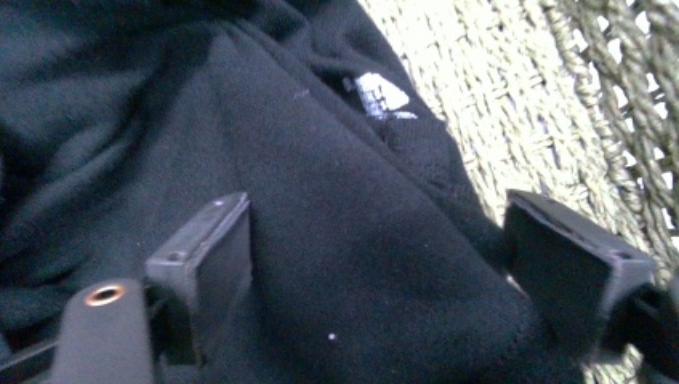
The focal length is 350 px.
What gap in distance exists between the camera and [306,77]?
10.3 cm

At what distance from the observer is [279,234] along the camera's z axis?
0.094 meters

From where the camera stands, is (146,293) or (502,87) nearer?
(146,293)

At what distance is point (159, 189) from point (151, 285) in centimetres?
5.1

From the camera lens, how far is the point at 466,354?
0.085m

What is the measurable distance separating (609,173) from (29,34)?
0.193m

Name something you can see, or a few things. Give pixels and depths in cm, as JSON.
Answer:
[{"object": "small white label", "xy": [381, 96], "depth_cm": 10.7}]

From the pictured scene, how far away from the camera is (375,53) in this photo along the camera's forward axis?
0.114 meters

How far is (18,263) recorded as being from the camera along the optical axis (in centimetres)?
10.4

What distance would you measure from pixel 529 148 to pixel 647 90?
0.037m

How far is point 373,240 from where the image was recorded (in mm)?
92

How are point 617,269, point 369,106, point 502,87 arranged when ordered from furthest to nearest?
point 502,87, point 369,106, point 617,269

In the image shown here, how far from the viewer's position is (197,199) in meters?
0.100

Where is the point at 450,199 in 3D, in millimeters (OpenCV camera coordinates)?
(31, 2, 98)

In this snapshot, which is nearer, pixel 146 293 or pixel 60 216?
pixel 146 293

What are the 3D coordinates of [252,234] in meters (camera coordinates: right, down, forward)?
(-0.024, 0.011, 0.095)

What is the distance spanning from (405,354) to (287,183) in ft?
0.176

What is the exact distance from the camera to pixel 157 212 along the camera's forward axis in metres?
0.105
